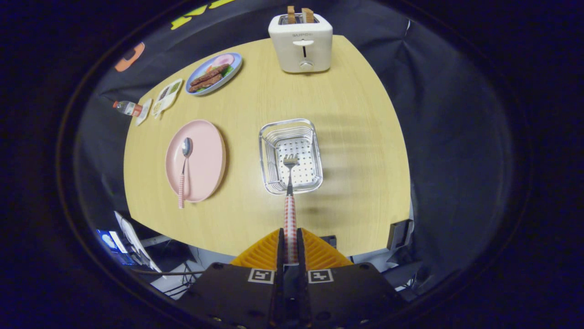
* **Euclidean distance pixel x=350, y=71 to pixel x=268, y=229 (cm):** 48.4
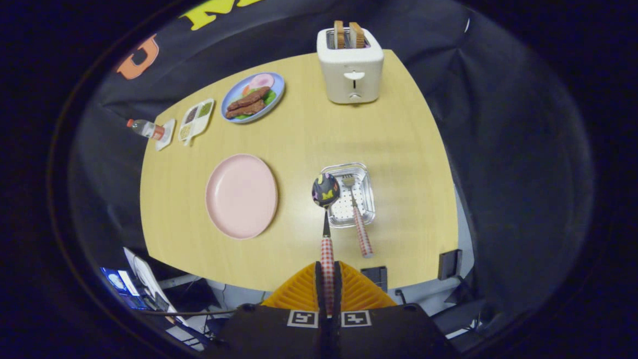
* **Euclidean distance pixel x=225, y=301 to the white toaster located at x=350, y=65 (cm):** 197.0
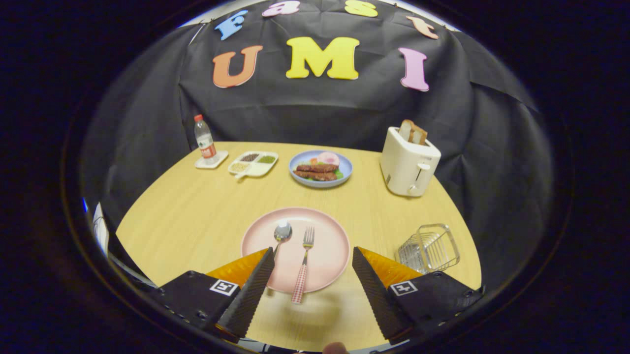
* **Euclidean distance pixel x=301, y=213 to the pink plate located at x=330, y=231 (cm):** 7.7
